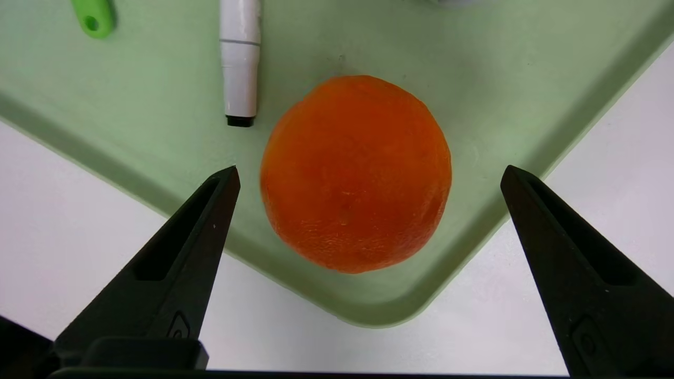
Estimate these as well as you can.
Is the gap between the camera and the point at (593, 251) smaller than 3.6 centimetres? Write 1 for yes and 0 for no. 0
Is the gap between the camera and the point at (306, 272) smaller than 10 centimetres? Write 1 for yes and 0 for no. 0
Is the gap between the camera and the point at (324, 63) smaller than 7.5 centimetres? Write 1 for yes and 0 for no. 0
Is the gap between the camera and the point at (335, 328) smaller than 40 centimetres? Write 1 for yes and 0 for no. 1
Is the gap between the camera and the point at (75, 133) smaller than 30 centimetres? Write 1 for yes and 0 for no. 1
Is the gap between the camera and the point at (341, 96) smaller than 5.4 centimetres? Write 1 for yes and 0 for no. 0
